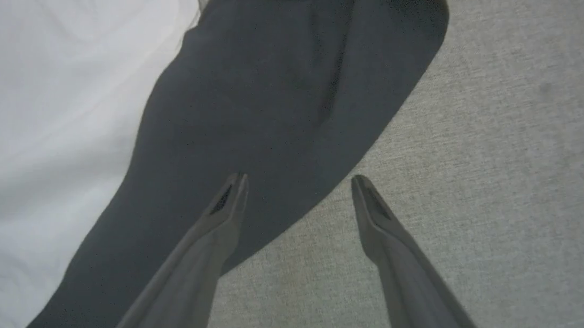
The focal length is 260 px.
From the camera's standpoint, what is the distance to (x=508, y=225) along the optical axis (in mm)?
127

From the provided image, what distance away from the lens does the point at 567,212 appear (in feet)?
0.40

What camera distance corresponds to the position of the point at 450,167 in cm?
13.3

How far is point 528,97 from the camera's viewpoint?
13.1 cm

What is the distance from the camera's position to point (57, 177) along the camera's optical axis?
5.80 inches

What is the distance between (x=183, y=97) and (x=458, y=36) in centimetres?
15.2

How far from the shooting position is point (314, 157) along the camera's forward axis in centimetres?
13.7

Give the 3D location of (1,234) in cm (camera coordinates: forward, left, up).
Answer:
(14.8, 17.4, -4.2)

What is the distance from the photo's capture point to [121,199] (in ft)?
0.47

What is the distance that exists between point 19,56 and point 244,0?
0.16 metres

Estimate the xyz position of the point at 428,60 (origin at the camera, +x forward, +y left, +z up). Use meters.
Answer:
(0.142, -0.074, 0.056)

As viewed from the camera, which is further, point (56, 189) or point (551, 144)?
point (56, 189)

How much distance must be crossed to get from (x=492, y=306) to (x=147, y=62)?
22.4 cm

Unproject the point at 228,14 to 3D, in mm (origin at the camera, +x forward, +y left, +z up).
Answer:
(143, 35, 84)

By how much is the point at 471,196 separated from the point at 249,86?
0.416ft

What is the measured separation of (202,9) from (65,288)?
0.585 feet

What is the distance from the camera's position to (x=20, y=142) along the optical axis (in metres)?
0.15

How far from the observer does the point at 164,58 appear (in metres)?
0.15

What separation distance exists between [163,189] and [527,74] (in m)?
0.20

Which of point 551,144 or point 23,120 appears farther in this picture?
point 23,120

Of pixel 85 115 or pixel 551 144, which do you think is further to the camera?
pixel 85 115
